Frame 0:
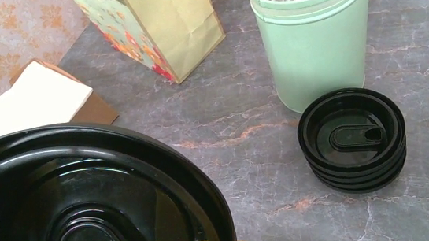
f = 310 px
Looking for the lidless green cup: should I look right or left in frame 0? right
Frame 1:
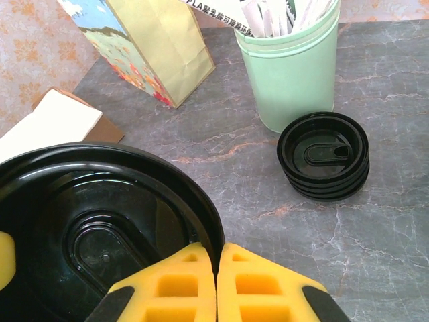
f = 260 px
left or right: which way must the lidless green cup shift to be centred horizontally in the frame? left
